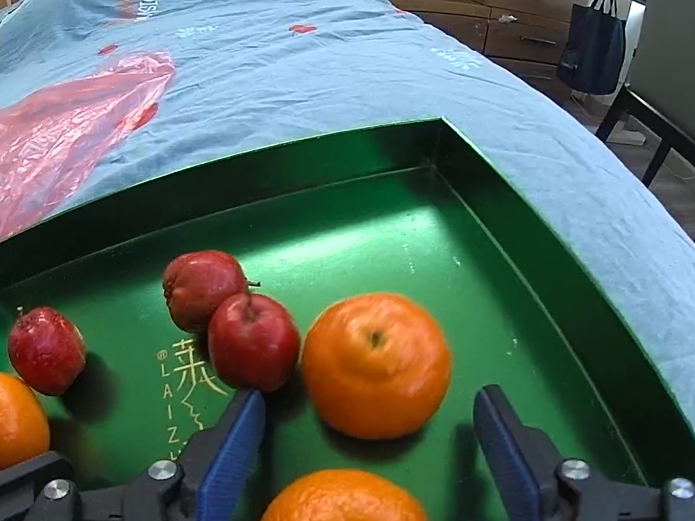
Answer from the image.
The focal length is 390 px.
Distance to the camera of the dimpled orange mandarin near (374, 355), compared with the green tray near (403, 207): closer.
For the green tray near (403, 207) versus the dimpled orange mandarin in the camera frame, the vertical direction is up.
